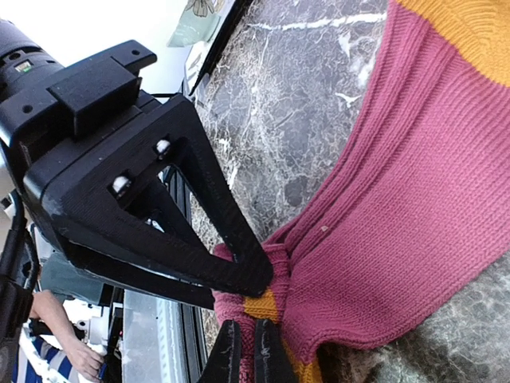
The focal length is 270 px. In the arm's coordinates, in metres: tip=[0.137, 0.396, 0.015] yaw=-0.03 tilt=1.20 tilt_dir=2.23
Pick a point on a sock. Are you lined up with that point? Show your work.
Sock: pixel (406, 221)
Spot straight below the gripper: (286, 326)
Error right in the image ≈ 0.057 m
Error up in the image ≈ 0.032 m
Image right, in the arm's axes = (cos(yaw), sin(yaw)) = (cos(-0.03), sin(-0.03)) = (1.000, -0.030)
Image up, in the arm's axes = (-sin(yaw), cos(yaw)) = (0.030, 1.000)
Move = error right · image right + error up · image up = 0.057 · (1.000, -0.030) + 0.032 · (0.030, 1.000) = (0.058, 0.030) m
New position = tip + move = (0.137, 0.396) + (0.058, 0.030) = (0.195, 0.426) m
Distance to move = √(0.058² + 0.030²) = 0.065 m
Lined up (within 0.02 m)? 0.065 ≥ 0.02, so no
